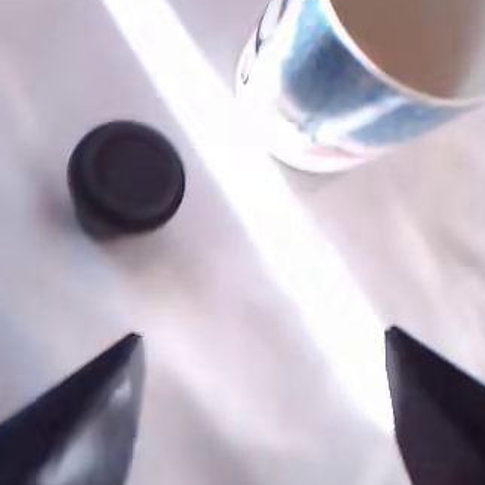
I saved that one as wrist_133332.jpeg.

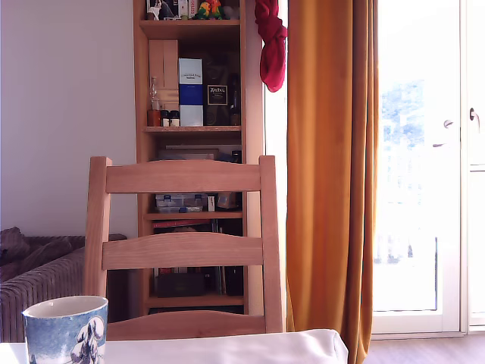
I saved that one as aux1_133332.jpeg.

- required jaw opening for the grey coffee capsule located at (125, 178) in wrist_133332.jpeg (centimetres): 3.7
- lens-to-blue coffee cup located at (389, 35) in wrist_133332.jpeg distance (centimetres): 27.2
